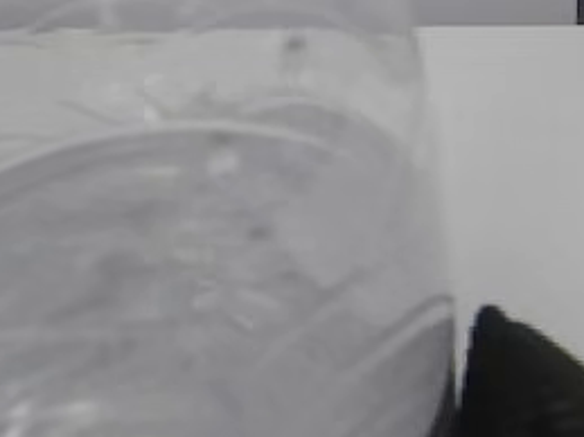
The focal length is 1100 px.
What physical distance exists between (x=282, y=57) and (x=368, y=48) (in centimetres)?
3.4

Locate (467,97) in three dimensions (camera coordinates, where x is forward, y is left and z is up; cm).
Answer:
(36.9, -5.7, 3.9)

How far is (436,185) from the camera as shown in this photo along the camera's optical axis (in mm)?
331

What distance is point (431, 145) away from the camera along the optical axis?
0.349 metres

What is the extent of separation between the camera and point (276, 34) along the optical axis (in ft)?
1.230

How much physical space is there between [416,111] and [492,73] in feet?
0.115

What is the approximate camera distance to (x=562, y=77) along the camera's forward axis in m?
0.372

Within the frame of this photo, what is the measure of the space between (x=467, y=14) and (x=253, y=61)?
10.6cm

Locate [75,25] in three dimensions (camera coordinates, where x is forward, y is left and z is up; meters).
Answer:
(0.374, 0.074, 0.067)

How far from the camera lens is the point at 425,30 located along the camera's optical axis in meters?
0.409

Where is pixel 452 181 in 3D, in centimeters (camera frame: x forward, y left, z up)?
(33.5, -4.7, 1.1)

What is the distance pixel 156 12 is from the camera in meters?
0.372

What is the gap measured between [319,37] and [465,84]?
0.051m

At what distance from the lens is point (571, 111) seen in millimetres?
356

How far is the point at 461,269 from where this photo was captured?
30.3 cm

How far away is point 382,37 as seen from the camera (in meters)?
0.392
